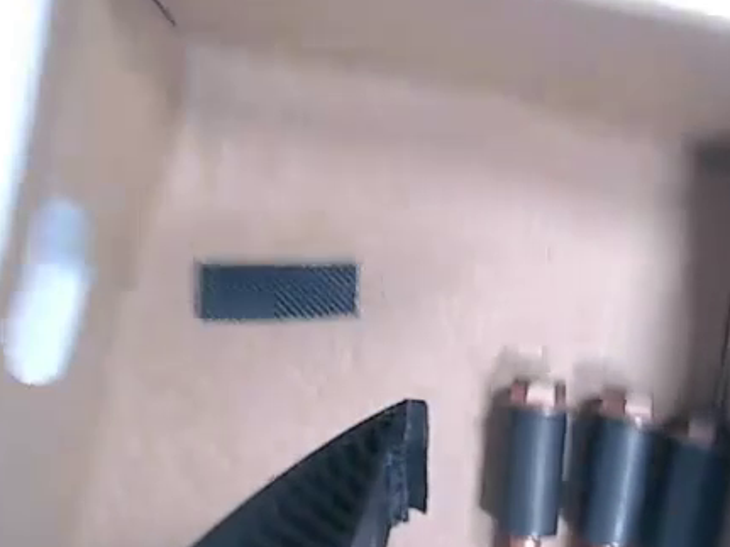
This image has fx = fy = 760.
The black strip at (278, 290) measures 1.8 centimetres across.
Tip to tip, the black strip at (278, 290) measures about 5.1 centimetres.
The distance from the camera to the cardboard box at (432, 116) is 25.1 centimetres.
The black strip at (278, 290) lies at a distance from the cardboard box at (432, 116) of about 7.6 centimetres.
